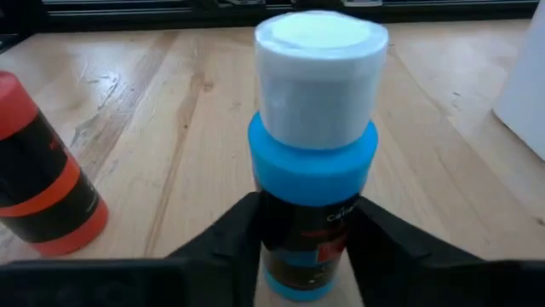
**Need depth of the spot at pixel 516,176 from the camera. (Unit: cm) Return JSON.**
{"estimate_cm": 15.8}

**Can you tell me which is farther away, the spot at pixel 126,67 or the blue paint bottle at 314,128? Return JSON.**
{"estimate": "spot at pixel 126,67"}

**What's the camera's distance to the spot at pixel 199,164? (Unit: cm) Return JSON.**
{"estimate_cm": 17.0}

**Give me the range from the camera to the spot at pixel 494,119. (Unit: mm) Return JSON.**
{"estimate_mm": 200}

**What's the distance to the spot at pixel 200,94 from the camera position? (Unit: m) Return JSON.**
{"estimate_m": 0.232}

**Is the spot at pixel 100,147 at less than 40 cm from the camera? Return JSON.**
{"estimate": true}

